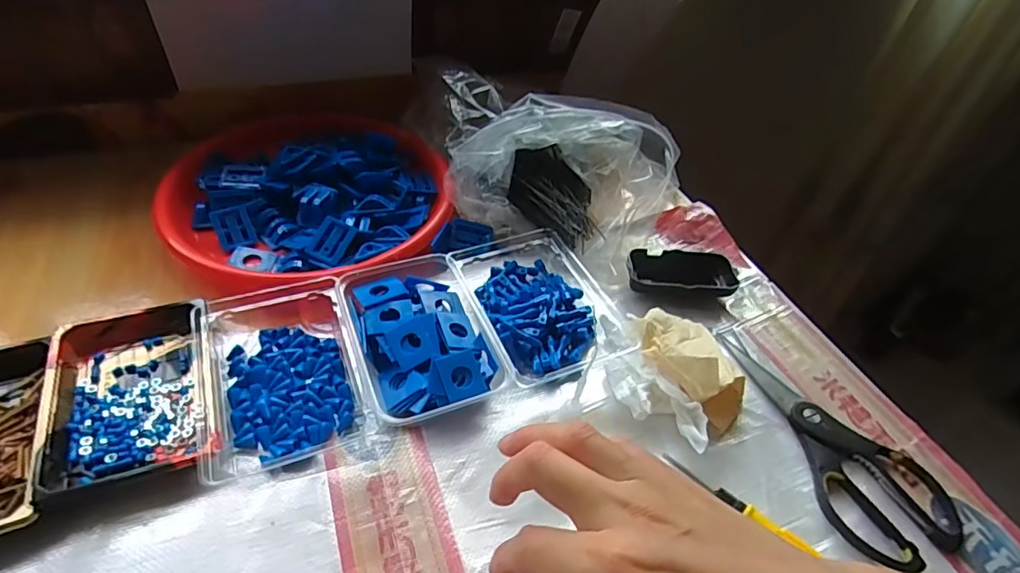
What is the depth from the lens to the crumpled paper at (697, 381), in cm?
45.5
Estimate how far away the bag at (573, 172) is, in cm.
59.1
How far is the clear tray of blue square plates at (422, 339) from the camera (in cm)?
46.4
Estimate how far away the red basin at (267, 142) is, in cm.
59.3
